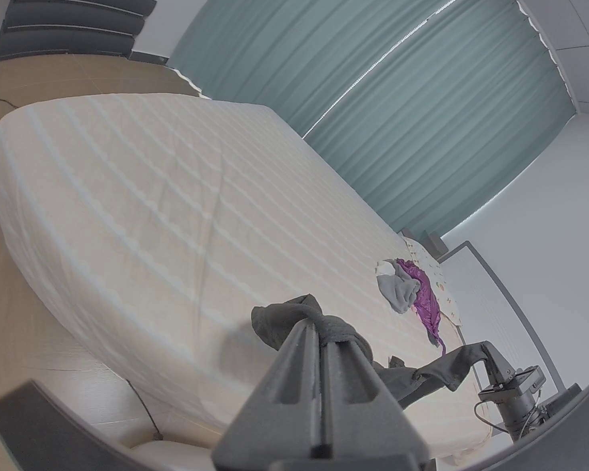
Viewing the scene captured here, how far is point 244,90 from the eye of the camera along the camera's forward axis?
1579 millimetres

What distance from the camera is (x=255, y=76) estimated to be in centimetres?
149.2

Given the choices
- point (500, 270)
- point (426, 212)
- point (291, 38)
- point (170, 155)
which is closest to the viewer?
point (170, 155)

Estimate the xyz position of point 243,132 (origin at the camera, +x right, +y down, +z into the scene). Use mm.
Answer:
(-215, -411, 772)

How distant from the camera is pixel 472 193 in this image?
5.070 feet

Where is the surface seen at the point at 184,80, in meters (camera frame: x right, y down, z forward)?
(-1.155, -1.499, 1.631)

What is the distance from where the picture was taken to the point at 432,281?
1142 millimetres

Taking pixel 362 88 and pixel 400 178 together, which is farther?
pixel 400 178

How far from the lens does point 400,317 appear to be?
2.301 ft

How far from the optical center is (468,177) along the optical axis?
147.6 centimetres

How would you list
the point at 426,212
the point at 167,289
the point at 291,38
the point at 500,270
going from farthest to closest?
1. the point at 426,212
2. the point at 291,38
3. the point at 500,270
4. the point at 167,289

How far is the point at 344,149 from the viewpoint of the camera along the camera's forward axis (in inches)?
64.83

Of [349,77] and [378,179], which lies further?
[378,179]

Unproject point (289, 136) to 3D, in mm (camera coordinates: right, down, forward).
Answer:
(-40, -610, 1200)

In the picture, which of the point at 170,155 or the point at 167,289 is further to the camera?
the point at 170,155

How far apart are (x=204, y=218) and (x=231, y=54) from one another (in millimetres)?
1908

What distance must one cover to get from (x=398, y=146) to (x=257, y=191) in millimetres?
1497

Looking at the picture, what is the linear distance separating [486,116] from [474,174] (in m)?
0.561

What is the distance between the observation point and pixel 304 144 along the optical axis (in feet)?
4.399

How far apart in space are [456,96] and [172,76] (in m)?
2.601

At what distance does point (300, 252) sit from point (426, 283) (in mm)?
677

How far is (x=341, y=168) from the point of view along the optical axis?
5.707ft

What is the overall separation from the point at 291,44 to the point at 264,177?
149.8cm
